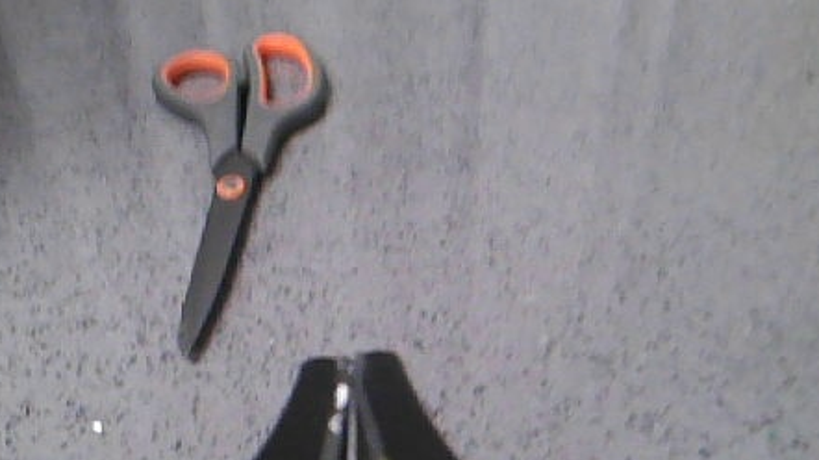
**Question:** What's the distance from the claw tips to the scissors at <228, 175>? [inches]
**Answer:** 9.7 in

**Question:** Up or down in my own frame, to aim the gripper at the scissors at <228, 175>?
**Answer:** down

